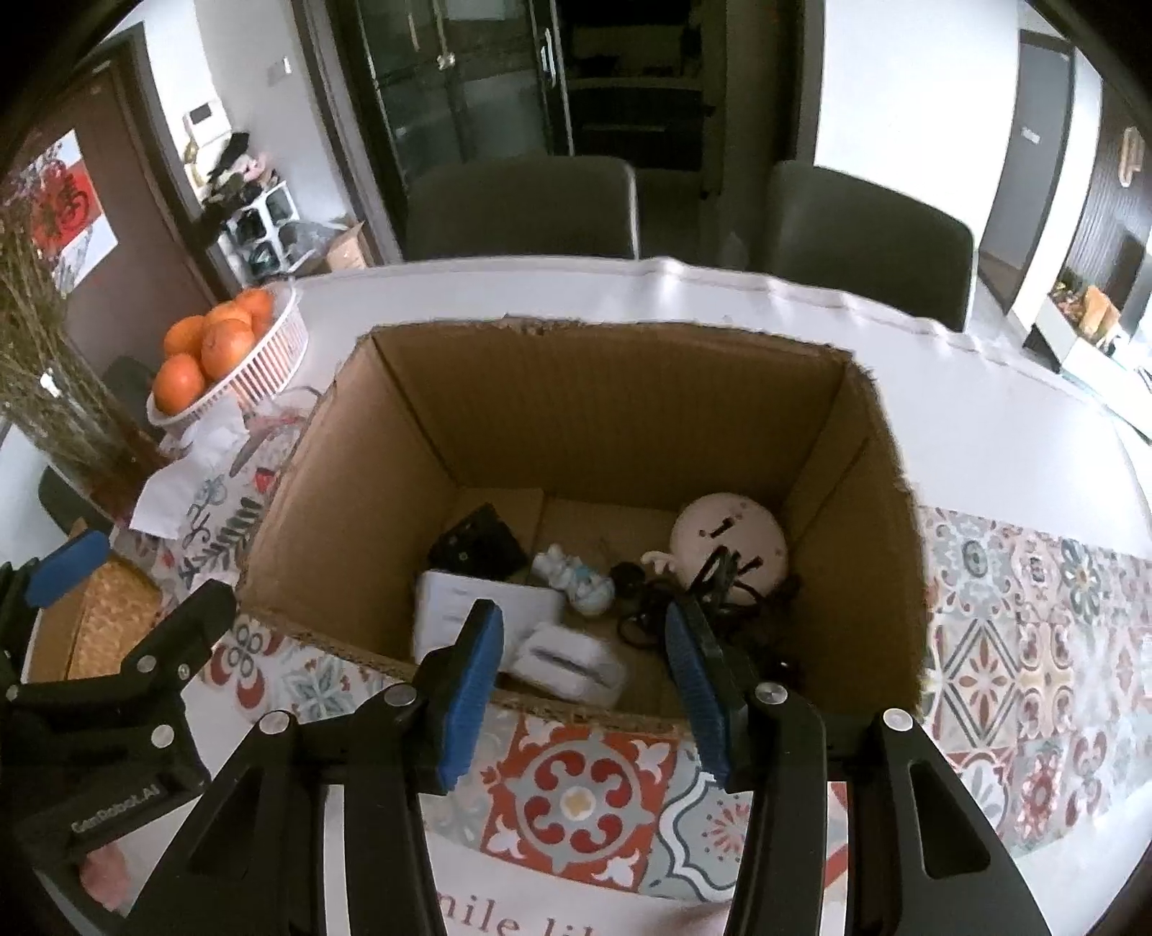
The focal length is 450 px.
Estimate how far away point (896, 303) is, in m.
0.520
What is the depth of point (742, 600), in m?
0.217
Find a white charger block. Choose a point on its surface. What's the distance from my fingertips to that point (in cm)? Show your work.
Where the fingertips would meet: at (586, 618), depth ≈ 12.9 cm
White charger block: at (569, 664), depth ≈ 21.5 cm
Ahead = object depth - fingertip depth = 21.5 - 12.9 = 8.6 cm
Right of the fingertips ≈ -0.8 cm
Down from the fingertips ≈ 4.9 cm
Distance = √(ahead² + right² + down²) = √(8.6² + (-0.8)² + 4.9²) = 9.9 cm
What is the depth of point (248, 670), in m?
0.255
